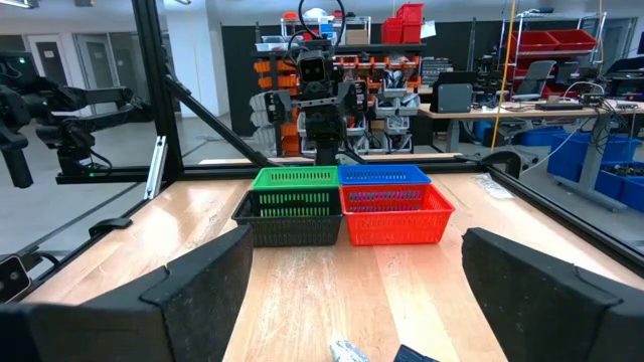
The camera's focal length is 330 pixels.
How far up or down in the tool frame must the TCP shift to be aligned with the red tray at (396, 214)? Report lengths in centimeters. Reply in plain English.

In the gripper's frame, the vertical correction needed to align with the red tray at (396, 214) is 13.3 cm down.

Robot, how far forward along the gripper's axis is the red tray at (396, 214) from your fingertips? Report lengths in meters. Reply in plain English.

Only counting the approach direction, the red tray at (396, 214) is forward of the fingertip plane by 0.292 m.

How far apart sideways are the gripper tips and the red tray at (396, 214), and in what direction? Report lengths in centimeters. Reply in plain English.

The TCP must translate sideways to align with the red tray at (396, 214), by 8.4 cm right.

